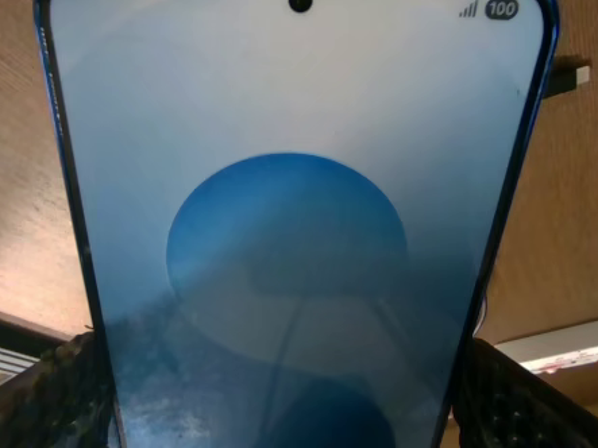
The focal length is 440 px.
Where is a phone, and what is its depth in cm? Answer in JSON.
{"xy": [296, 99], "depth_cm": 6.9}
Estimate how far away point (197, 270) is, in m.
0.081
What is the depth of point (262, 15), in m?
0.064
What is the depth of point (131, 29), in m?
0.065
